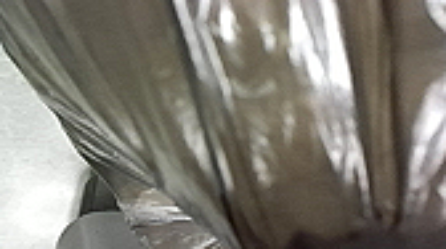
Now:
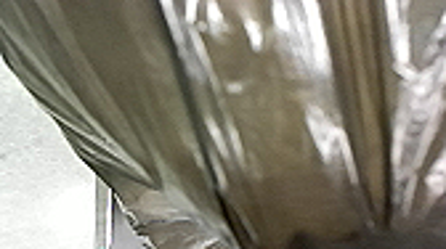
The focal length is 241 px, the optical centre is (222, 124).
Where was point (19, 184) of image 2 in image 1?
out of view
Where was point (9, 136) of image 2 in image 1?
out of view
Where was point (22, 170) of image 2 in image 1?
out of view
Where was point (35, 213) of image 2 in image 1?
out of view
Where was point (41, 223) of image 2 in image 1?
out of view
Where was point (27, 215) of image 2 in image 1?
out of view
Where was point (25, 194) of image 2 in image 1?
out of view
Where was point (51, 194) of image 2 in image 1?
out of view
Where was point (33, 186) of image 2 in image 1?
out of view
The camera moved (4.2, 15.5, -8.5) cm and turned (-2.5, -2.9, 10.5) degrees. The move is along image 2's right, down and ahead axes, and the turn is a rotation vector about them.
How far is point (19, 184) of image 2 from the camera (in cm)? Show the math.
In image 1: out of view, so can't triangulate
Depth ~ 57.6 cm
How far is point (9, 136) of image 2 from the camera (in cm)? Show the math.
In image 1: out of view, so can't triangulate
Depth ~ 55.0 cm
